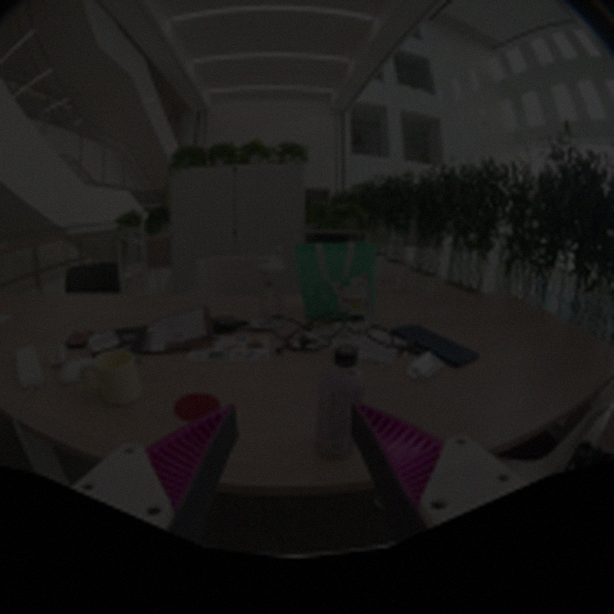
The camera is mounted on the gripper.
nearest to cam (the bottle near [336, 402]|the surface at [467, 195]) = bottle near [336, 402]
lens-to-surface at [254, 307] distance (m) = 1.1
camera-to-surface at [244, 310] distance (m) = 1.1
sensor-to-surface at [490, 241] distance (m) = 2.6
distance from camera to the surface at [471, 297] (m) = 1.4
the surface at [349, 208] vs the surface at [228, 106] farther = surface at [228, 106]
